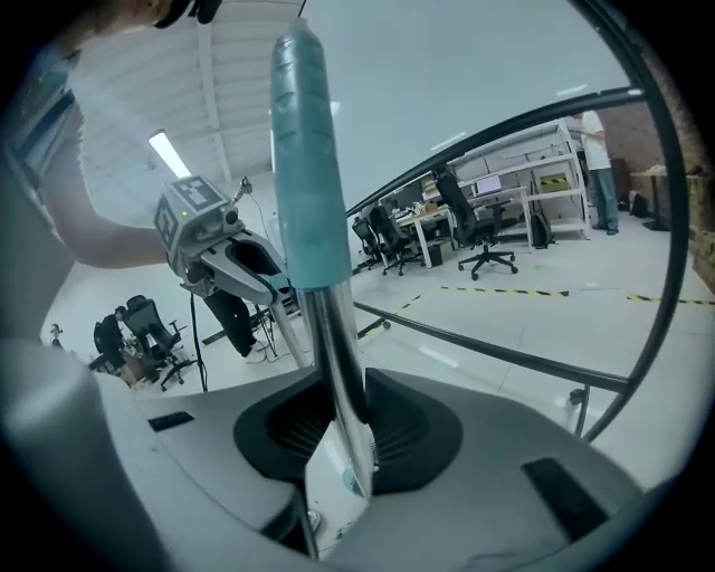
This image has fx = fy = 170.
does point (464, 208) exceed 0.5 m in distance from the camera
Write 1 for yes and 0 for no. 1
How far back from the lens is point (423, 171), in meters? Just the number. 0.30
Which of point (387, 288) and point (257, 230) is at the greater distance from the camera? point (257, 230)
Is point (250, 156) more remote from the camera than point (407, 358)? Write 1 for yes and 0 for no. 1
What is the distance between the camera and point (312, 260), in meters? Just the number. 0.06
